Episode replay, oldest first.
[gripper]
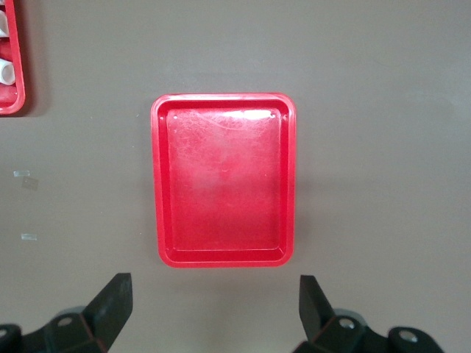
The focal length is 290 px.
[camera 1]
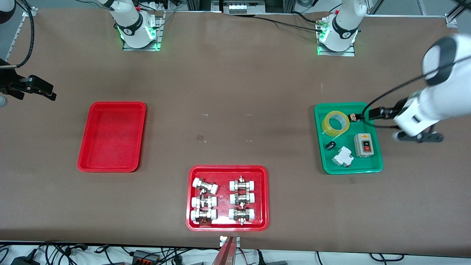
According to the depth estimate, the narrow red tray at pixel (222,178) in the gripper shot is 56.1 centimetres from the camera.
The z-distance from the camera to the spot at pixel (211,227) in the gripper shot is 57.6 centimetres.
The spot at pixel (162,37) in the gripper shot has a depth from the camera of 52.2 centimetres.
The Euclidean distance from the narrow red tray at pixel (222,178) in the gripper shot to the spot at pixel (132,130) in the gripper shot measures 19.9 centimetres.
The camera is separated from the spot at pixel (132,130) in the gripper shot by 54.7 centimetres.
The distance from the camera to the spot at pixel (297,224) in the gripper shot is 57.6 centimetres.
